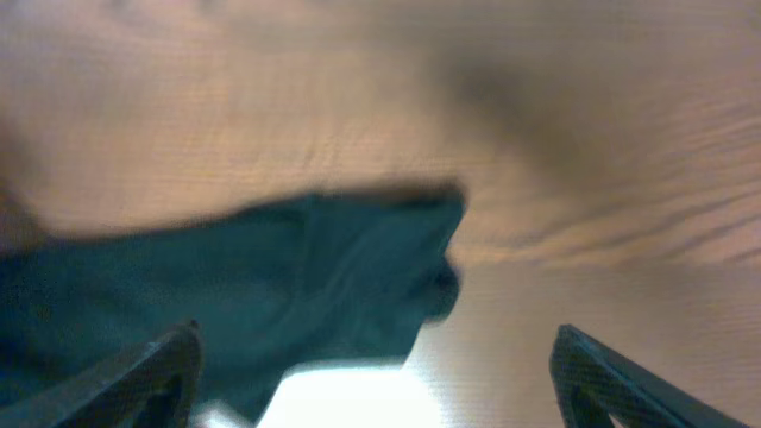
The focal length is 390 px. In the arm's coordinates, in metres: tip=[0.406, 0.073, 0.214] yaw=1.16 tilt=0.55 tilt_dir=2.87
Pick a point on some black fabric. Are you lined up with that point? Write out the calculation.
Black fabric: pixel (310, 279)
Where the gripper would land: (402, 286)
Error right in the picture ≈ -0.075 m
Error up in the picture ≈ 0.005 m
Picture right, in the arm's axes = (cos(yaw), sin(yaw)) = (cos(1.16), sin(1.16)) = (0.399, 0.917)
Picture up, in the arm's axes = (-sin(yaw), cos(yaw)) = (-0.917, 0.399)
Move = error right · picture right + error up · picture up = -0.075 · (0.399, 0.917) + 0.005 · (-0.917, 0.399) = (-0.035, -0.067) m
Target = tip + move = (0.406, 0.073) + (-0.035, -0.067) = (0.371, 0.006) m
Distance to move = √((-0.035)² + (-0.067)²) = 0.076 m
Lined up (within 0.02 m)? 0.076 ≥ 0.02, so no
